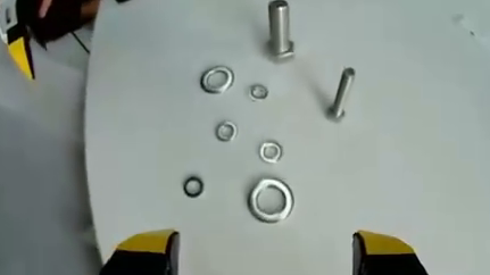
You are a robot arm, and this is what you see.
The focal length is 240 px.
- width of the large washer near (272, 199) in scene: 3.5 centimeters
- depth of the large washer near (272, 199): 18.3 centimeters
